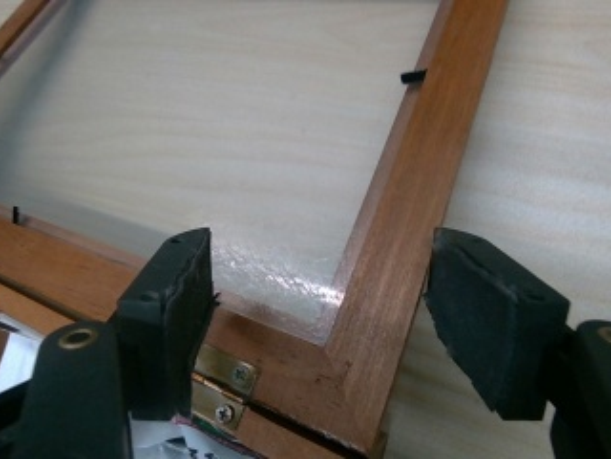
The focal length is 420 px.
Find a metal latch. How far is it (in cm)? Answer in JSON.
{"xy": [226, 377], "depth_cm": 10.3}
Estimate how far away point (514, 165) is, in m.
0.144
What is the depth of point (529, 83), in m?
0.151
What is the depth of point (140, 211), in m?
0.193
